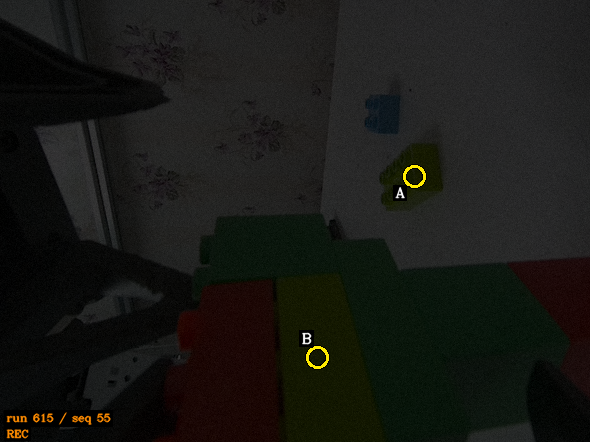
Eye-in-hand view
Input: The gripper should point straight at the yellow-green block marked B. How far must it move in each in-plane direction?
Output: Left 0.7 cm and up 1.5 cm
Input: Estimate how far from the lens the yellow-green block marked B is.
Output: 8.4 cm
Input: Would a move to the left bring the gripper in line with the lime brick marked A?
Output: No
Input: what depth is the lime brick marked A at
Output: 24.9 cm
